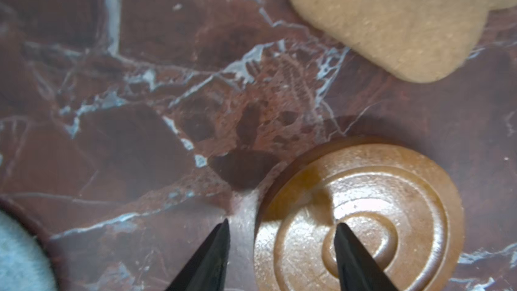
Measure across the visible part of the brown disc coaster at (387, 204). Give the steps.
Real span ≈ 10.6 cm
Opposite edges: (256, 219), (464, 219)
Apparent span = 464 - 256 = 208 px
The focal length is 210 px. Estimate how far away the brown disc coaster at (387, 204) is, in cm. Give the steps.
Distance from the camera = focal length * real span / apparent span = 210 * 10.6 / 208 = 10.7 cm
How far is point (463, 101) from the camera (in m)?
0.103
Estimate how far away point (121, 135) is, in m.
0.092
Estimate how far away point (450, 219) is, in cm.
10.6
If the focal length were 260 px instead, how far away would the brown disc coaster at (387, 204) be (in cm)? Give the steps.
Distance from the camera = focal length * real span / apparent span = 260 * 10.6 / 208 = 13.2 cm
